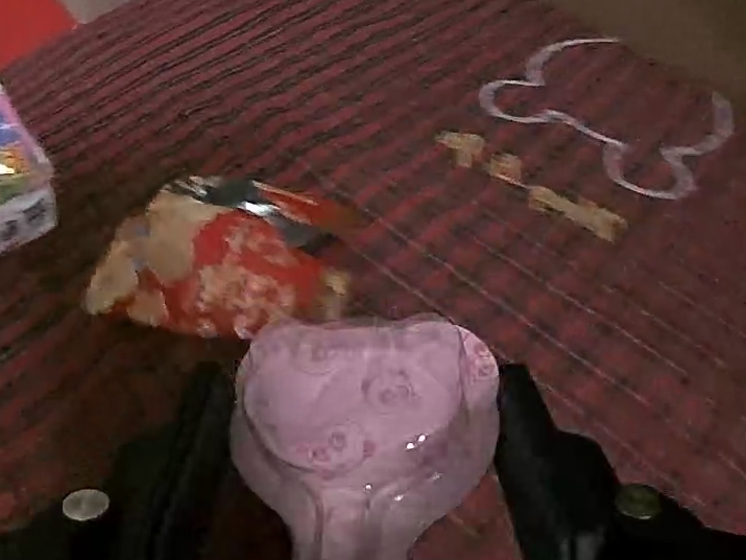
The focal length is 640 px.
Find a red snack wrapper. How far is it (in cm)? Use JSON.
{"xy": [215, 257], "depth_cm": 22.4}
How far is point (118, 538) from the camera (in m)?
0.072
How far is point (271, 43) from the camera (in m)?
0.352
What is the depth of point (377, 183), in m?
0.265
